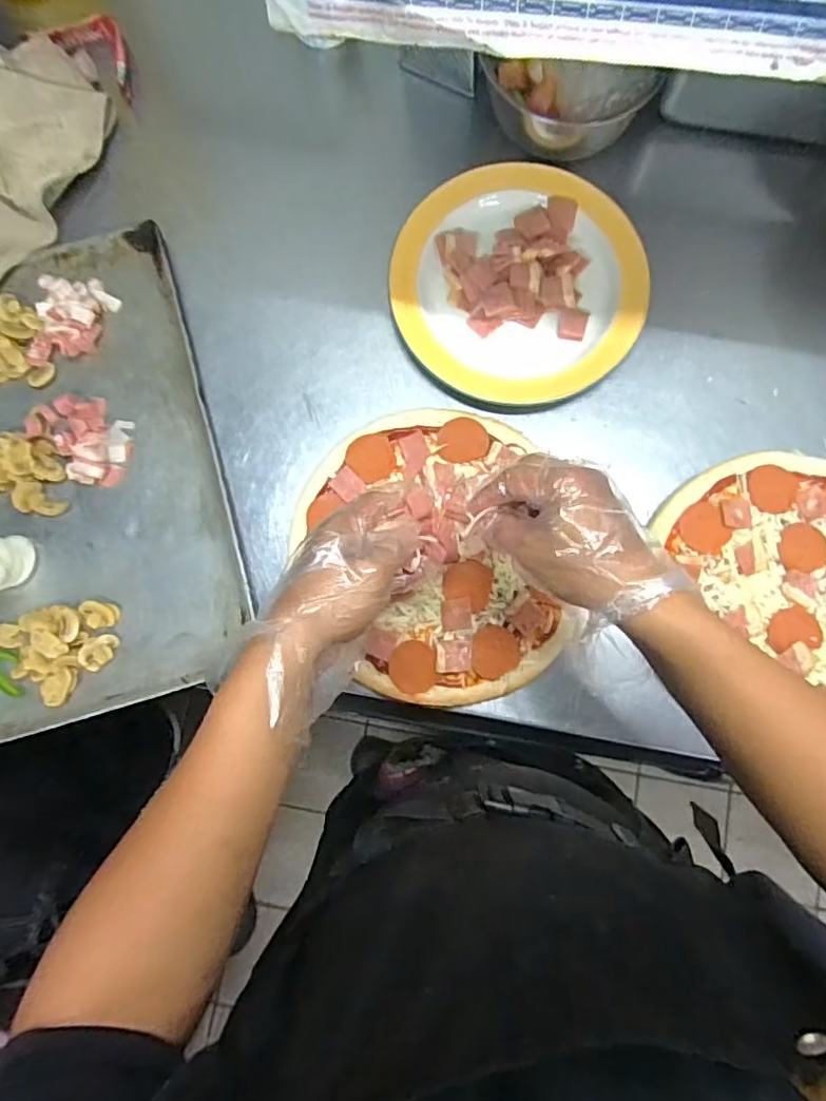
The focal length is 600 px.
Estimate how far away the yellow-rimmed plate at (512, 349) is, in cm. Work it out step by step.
Endpoints: (387, 284), (650, 284)
Actual size ~ 25.3 cm
Apparent size = 650 - 387 = 263 px
Distance = focal length * actual size / apparent size = 600 * 25.3 / 263 = 57.7 cm
